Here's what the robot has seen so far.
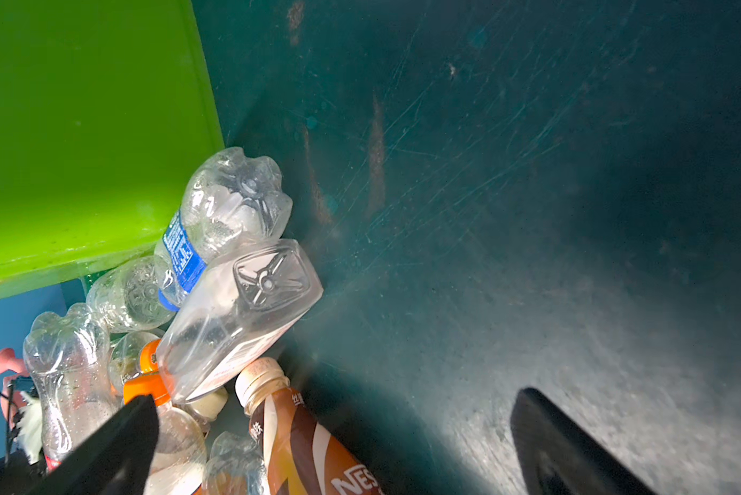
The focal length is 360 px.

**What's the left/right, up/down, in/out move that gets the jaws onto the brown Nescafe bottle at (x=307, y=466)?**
The fingertips need to go 1 cm to the left, 11 cm down and 5 cm forward.

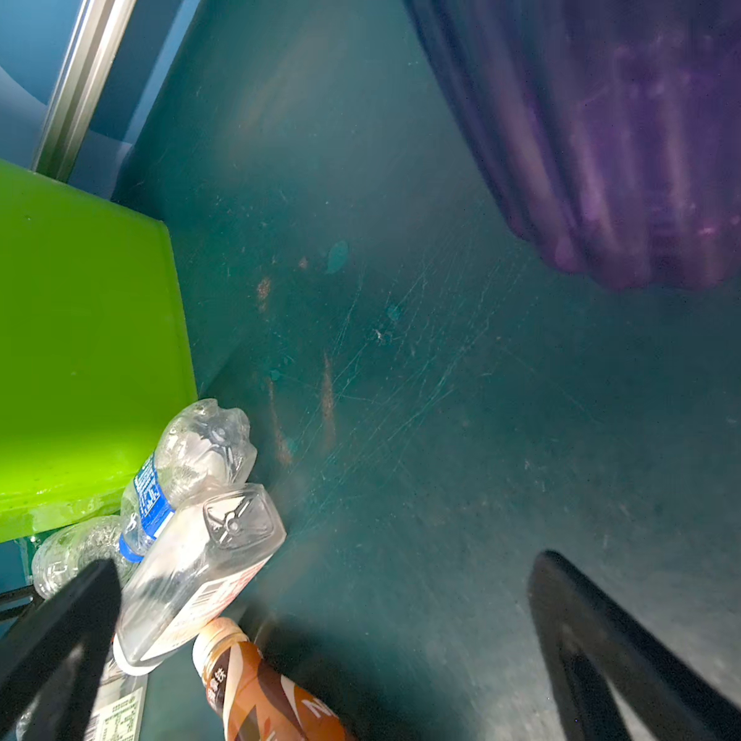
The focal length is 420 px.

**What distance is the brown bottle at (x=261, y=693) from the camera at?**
22 cm from the camera.

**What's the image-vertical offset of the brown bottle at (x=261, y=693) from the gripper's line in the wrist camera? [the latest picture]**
Should be 17 cm down.

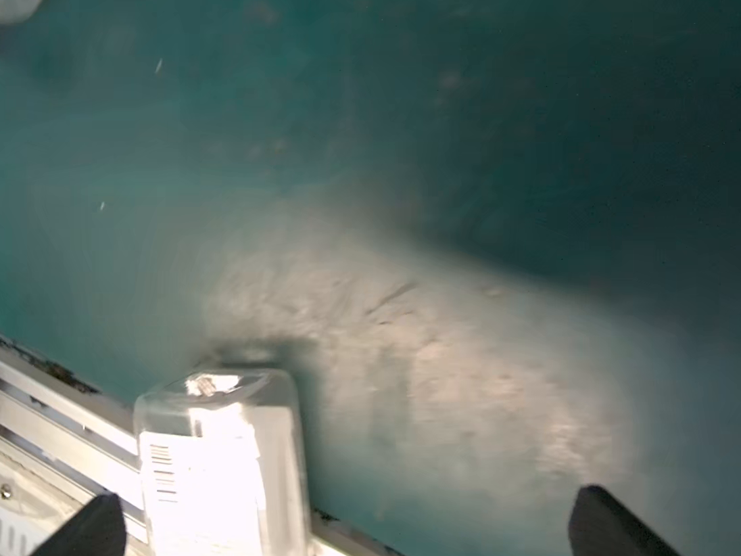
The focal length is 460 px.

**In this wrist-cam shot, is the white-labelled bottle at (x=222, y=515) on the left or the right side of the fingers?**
Left, no doubt.

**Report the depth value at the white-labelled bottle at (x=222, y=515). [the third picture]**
18 cm or so.

